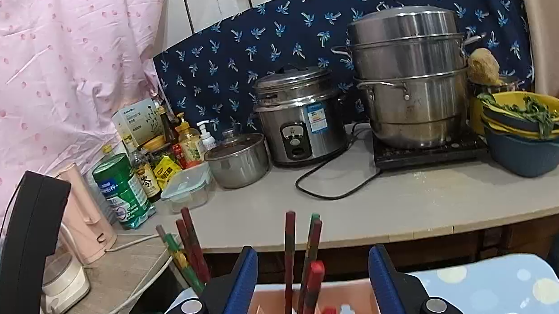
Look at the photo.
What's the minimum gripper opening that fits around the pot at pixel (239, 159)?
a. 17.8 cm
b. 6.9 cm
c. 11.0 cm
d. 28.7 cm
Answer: a. 17.8 cm
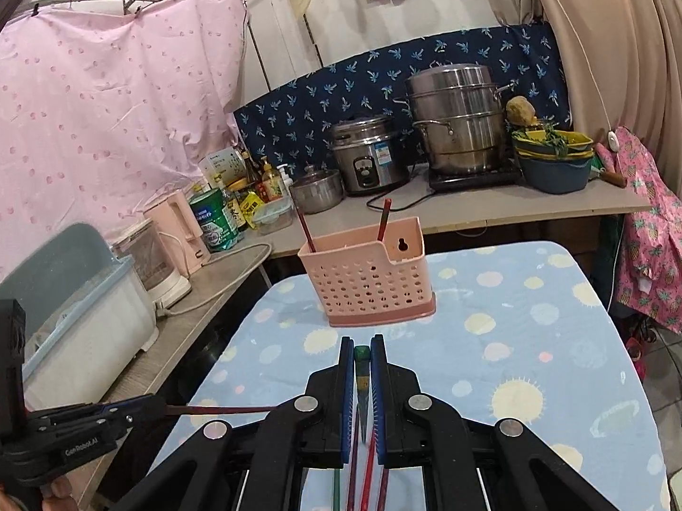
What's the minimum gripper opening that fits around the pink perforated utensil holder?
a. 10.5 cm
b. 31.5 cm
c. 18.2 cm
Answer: c. 18.2 cm
